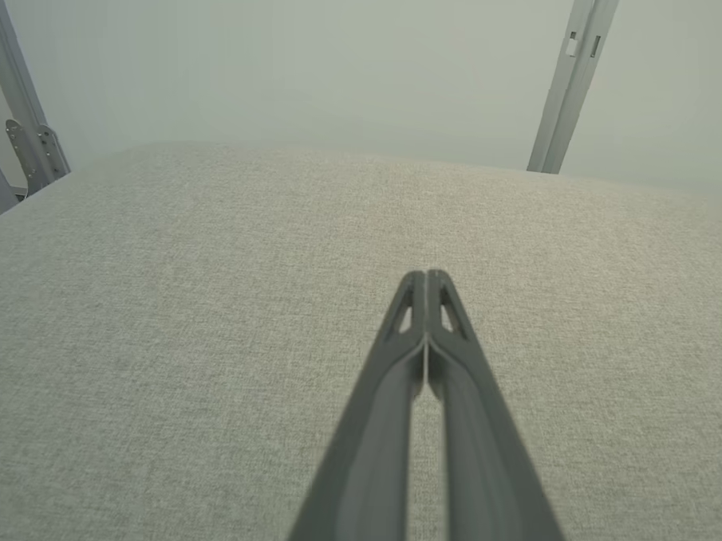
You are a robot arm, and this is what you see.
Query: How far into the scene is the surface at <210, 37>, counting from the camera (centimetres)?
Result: The camera is 63.6 centimetres from the surface at <210, 37>.
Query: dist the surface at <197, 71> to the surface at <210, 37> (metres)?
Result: They're about 0.063 metres apart.
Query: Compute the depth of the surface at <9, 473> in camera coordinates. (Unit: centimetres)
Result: Approximately 17.1 centimetres.
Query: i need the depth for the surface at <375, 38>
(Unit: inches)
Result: Estimated at 24.0 inches.
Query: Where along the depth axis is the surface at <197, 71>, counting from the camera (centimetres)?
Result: Close to 67.3 centimetres.
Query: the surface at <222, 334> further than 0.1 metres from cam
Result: Yes.
